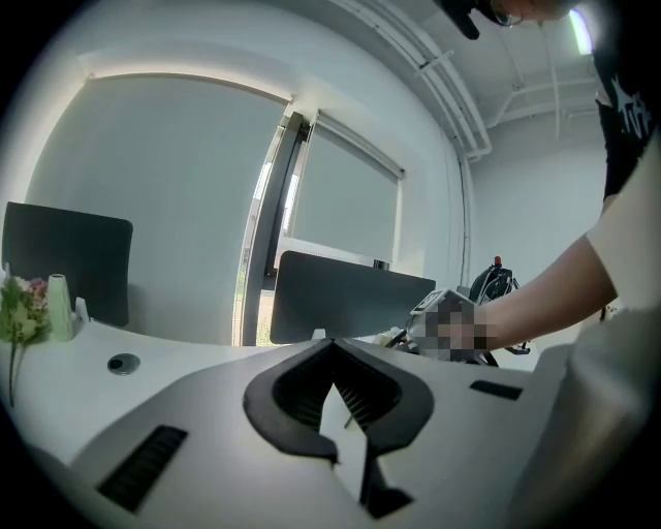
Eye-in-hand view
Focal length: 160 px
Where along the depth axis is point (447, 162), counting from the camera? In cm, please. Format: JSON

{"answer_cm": 114.5}

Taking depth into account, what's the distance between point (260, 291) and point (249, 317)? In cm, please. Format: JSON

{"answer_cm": 11.6}

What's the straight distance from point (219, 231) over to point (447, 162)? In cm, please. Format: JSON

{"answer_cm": 188.5}

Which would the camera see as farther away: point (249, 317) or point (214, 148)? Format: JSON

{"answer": "point (249, 317)"}

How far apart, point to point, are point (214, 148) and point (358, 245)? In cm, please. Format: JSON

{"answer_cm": 73.9}

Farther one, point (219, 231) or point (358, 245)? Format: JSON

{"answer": "point (358, 245)"}

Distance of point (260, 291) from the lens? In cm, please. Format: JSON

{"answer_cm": 59.6}

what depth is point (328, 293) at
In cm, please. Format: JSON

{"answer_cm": 40.8}

